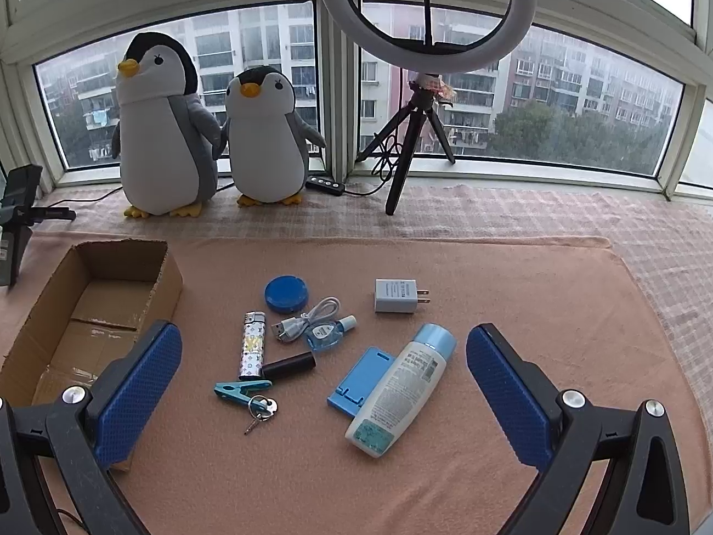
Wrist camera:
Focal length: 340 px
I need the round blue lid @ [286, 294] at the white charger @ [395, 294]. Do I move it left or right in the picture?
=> right
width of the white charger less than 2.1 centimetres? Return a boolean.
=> false
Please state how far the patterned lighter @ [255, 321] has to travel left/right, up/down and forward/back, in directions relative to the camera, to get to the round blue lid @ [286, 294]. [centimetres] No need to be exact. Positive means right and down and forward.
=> 3, -3, 3
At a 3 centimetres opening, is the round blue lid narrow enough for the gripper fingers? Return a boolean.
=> false
